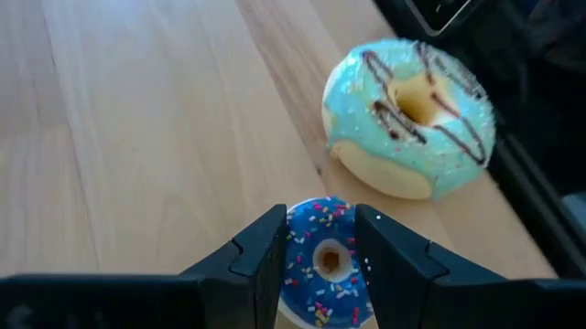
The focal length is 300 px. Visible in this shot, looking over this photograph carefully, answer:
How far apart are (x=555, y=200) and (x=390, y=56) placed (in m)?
0.117

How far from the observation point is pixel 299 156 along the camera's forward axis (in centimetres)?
14.3

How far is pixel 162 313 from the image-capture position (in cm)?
3.5

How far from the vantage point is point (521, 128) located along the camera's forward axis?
0.165 metres

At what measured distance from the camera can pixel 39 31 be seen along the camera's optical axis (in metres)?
0.141

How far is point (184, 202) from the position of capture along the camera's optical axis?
123mm

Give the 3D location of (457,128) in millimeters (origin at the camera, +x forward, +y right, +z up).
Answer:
(134, 73, 18)

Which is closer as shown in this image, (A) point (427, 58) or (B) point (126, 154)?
(B) point (126, 154)

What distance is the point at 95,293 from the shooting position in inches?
1.35

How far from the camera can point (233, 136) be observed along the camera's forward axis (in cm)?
14.0

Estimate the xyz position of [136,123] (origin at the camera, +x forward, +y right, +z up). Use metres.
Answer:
(0.133, -0.071, 0.020)

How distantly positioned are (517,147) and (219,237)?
0.540 ft

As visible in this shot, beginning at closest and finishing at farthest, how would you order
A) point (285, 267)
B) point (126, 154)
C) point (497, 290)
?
1. point (497, 290)
2. point (285, 267)
3. point (126, 154)

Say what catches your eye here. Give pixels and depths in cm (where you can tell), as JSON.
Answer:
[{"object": "larger mint-green donut", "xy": [409, 116]}, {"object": "mini blue donut", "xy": [322, 280], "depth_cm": 10.4}]

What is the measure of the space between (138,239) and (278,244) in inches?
2.59

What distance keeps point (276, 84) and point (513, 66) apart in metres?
0.127

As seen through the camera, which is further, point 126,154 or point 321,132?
point 321,132

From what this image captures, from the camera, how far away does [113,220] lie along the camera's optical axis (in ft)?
0.377
